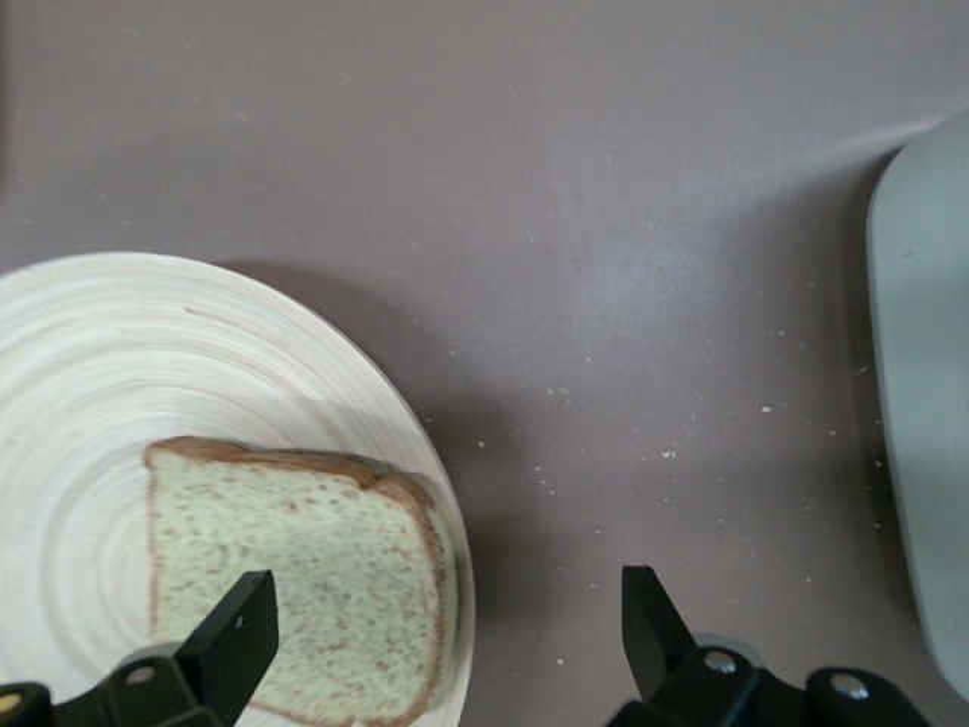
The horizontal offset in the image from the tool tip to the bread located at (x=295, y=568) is seven centimetres to the left.
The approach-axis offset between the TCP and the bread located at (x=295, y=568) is seven centimetres.
